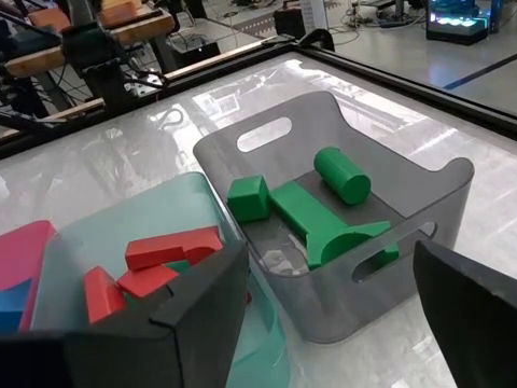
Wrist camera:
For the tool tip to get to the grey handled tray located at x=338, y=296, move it 0.3 inches right, 2.5 inches down and 2.5 inches forward.
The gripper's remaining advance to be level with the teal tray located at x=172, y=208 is 6.9 inches.
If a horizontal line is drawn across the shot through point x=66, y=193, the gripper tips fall below it.
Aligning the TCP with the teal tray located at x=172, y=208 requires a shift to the left.
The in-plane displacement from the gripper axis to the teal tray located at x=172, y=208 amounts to 4.7 inches left and 2.4 inches down.
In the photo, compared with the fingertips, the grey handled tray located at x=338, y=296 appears lower.
